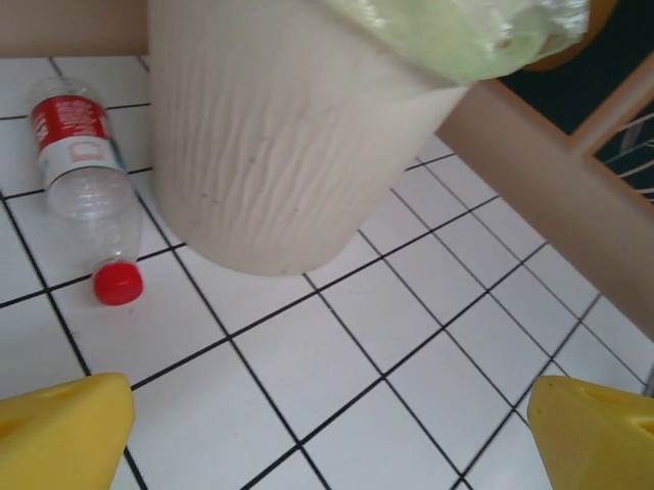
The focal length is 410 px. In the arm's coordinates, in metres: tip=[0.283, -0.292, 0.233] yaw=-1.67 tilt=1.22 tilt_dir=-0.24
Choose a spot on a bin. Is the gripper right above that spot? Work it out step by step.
Bin: at (276, 133)
Where the gripper would land: below the image
Gap right in the image ~ -0.014 m
Gap up in the image ~ 0.180 m
Image right, in the arm's axes = (cos(yaw), sin(yaw)) = (cos(-1.67), sin(-1.67)) = (-0.099, -0.995)
Image up, in the arm's axes = (-sin(yaw), cos(yaw)) = (0.995, -0.099)
Move = gap right * image right + gap up * image up = -0.014 * (-0.099, -0.995) + 0.180 * (0.995, -0.099) = (0.180, -0.004) m
New position = tip + move = (0.283, -0.292) + (0.180, -0.004) = (0.463, -0.296) m
Distance to move = sqrt(0.180**2 + (-0.004)**2) = 0.180 m
Lined up (within 0.02 m)? 0.180 >= 0.02, so no
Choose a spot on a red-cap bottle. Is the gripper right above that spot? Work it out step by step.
Red-cap bottle: at (87, 175)
Where the gripper would land: below the image
Gap right in the image ~ -0.138 m
Gap up in the image ~ 0.212 m
Image right, in the arm's axes = (cos(yaw), sin(yaw)) = (cos(-1.67), sin(-1.67)) = (-0.099, -0.995)
Image up, in the arm's axes = (-sin(yaw), cos(yaw)) = (0.995, -0.099)
Move = gap right * image right + gap up * image up = -0.138 * (-0.099, -0.995) + 0.212 * (0.995, -0.099) = (0.225, 0.116) m
New position = tip + move = (0.283, -0.292) + (0.225, 0.116) = (0.508, -0.176) m
Distance to move = sqrt(0.225**2 + 0.116**2) = 0.253 m
Lined up (within 0.02 m)? 0.253 >= 0.02, so no
